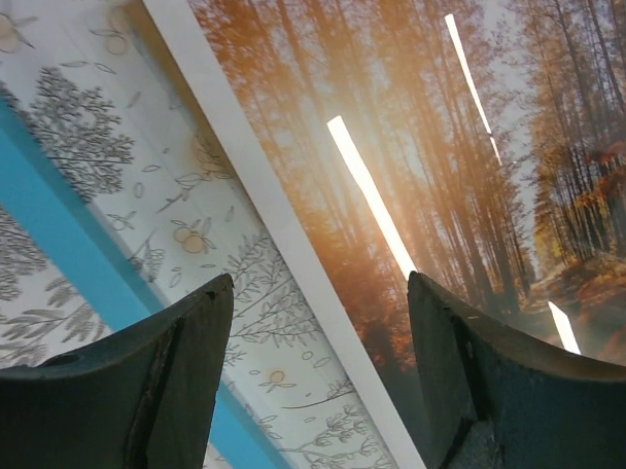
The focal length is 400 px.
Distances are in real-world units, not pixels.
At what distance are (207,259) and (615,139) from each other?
10.25 inches

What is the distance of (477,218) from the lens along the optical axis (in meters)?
0.241

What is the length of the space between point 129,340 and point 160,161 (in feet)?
0.419

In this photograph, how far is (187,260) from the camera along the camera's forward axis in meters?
0.212

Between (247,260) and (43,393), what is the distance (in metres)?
0.170

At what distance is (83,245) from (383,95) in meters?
0.159

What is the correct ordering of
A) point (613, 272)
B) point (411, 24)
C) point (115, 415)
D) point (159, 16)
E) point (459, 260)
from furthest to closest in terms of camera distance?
point (613, 272) > point (459, 260) > point (411, 24) > point (159, 16) > point (115, 415)

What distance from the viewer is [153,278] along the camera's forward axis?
0.691ft

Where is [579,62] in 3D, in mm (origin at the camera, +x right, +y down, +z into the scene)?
(154, -100, 226)

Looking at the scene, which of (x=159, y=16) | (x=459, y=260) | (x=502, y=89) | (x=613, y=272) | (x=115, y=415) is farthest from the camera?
(x=613, y=272)

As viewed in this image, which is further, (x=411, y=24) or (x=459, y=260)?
(x=459, y=260)

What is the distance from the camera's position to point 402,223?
0.229m

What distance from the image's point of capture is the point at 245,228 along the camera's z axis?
214mm

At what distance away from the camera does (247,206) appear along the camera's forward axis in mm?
211

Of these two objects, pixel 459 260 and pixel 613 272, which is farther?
pixel 613 272

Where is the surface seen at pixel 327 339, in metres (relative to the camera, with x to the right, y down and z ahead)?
(0.009, 0.064, 0.247)

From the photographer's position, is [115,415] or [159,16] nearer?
[115,415]

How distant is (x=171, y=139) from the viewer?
19.3 cm

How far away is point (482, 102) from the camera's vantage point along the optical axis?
21.9cm

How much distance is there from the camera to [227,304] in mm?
141

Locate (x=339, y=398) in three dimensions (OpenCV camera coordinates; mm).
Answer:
(17, 107, 262)

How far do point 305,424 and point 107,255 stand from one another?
163mm

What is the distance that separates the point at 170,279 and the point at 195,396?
11.7 centimetres
